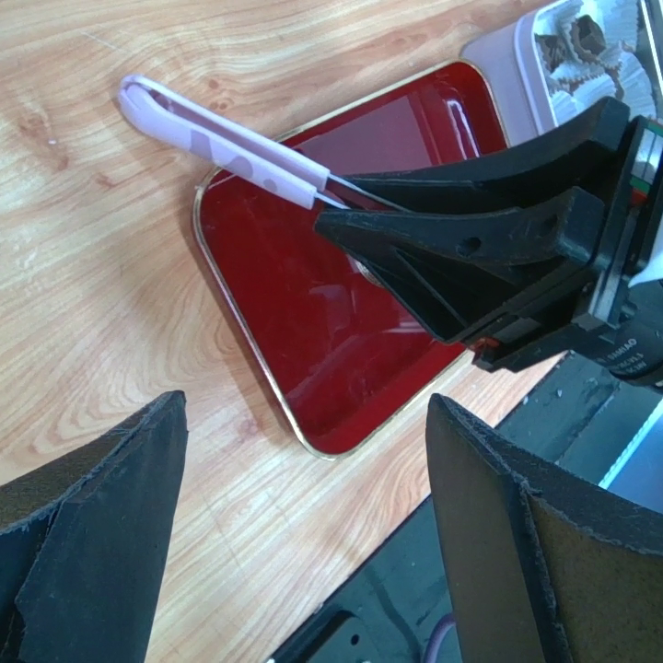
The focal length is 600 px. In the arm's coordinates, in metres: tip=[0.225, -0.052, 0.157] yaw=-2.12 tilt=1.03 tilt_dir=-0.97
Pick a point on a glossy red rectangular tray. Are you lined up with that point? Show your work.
Glossy red rectangular tray: at (306, 319)
Where the gripper would land, going straight down: (123, 382)
Gap right in the image ≈ 0.100 m
Gap up in the image ≈ 0.033 m
Image right, in the arm's axes = (cos(yaw), sin(yaw)) = (cos(-2.12), sin(-2.12)) = (-0.522, -0.853)
Image up, in the arm's axes = (-sin(yaw), cos(yaw)) = (0.853, -0.522)
Move = gap right * image right + gap up * image up = 0.100 * (-0.522, -0.853) + 0.033 * (0.853, -0.522) = (-0.024, -0.103) m
Goal = tip + move = (0.225, -0.052) + (-0.024, -0.103) = (0.201, -0.155) m
Distance to move = sqrt((-0.024)^2 + (-0.103)^2) = 0.106 m
Lined up (within 0.02 m)? 0.106 >= 0.02, so no
